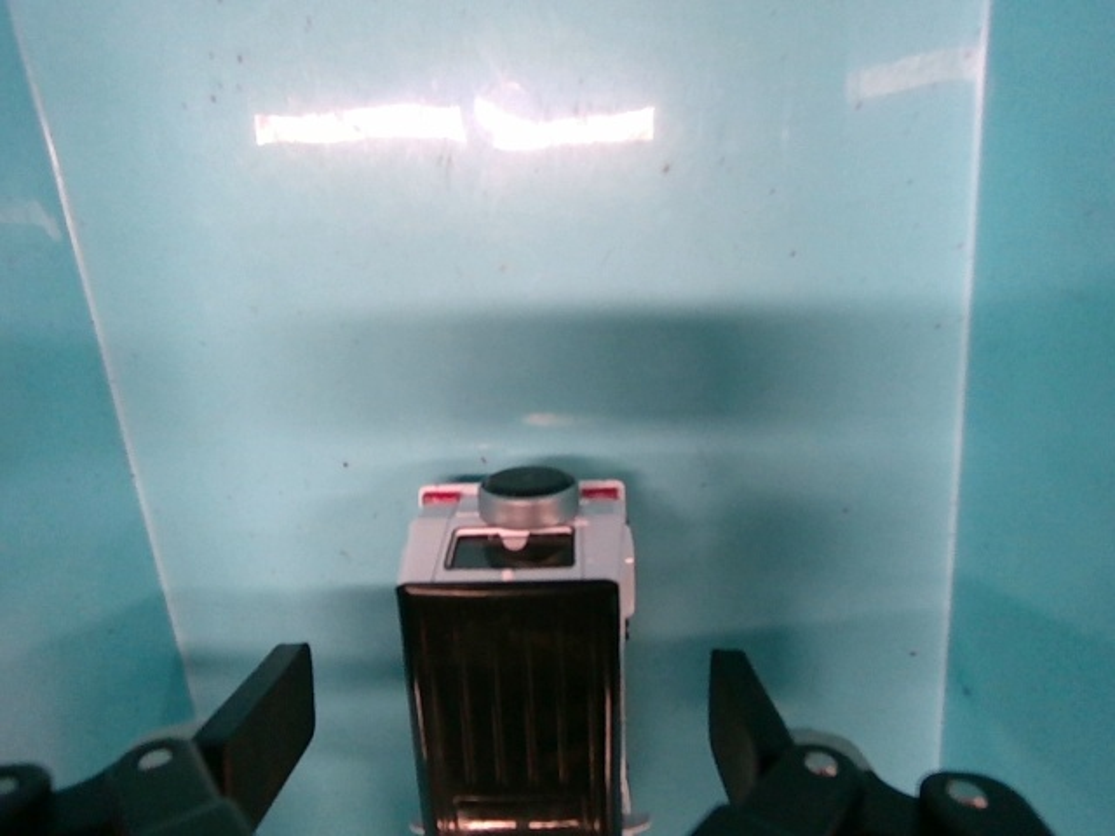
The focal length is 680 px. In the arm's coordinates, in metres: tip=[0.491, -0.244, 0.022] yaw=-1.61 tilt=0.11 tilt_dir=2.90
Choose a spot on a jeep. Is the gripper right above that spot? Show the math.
Jeep: pixel (511, 732)
Where the gripper would land: (517, 666)
Offset right in the picture ≈ 0.001 m
Offset up in the picture ≈ 0.001 m
Picture right, in the arm's axes = (cos(yaw), sin(yaw)) = (cos(-1.61), sin(-1.61)) = (-0.039, -0.999)
Picture up, in the arm's axes = (-sin(yaw), cos(yaw)) = (0.999, -0.039)
Move = offset right × picture right + offset up × picture up = 0.001 × (-0.039, -0.999) + 0.001 × (0.999, -0.039) = (0.001, -0.001) m
Target = tip + move = (0.491, -0.244) + (0.001, -0.001) = (0.492, -0.245) m
Length of the move = √(0.001² + (-0.001)²) = 0.001 m
Lined up (within 0.02 m)? 0.001 < 0.02, so yes
